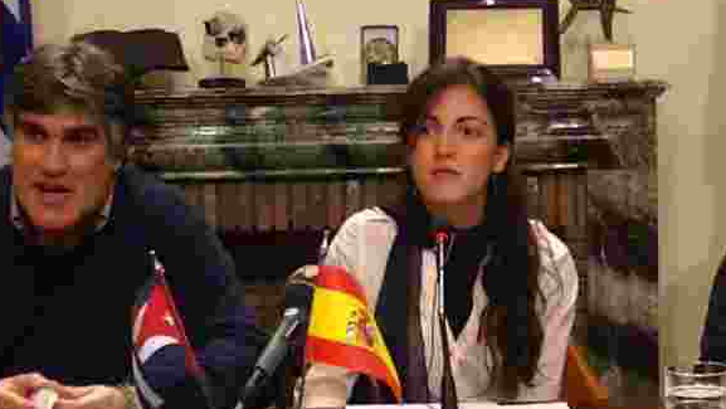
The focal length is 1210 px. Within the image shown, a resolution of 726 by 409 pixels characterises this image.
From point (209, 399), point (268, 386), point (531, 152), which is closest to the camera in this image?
point (209, 399)

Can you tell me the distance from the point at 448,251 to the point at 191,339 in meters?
0.48

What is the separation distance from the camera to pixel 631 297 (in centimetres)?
350

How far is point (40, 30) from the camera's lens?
3831 millimetres

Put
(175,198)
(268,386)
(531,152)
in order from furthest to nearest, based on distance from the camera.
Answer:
(531,152)
(175,198)
(268,386)

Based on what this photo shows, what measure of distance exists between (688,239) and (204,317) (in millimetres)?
2261

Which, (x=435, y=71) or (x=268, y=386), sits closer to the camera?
(x=268, y=386)

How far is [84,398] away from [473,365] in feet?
2.37

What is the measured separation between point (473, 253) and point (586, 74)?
5.55ft

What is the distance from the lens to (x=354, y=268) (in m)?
2.13

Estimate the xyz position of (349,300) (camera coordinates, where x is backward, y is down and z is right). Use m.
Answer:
(-1.39, 0.11, -0.02)

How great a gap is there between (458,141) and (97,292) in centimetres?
68

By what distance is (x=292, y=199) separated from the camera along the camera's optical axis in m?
3.58

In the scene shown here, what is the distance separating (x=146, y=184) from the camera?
203cm

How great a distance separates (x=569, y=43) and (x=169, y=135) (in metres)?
1.25

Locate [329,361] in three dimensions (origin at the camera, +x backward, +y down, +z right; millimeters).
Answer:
(-1365, 174, -37)

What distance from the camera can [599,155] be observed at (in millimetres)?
3503

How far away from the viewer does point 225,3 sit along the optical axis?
3791 mm

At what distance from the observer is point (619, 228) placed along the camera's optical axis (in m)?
3.51

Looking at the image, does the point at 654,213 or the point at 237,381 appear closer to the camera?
the point at 237,381

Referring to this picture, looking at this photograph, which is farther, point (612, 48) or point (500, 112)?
point (612, 48)

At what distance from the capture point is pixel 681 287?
3811mm

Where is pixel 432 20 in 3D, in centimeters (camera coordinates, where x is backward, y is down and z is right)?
(-359, -55, 21)
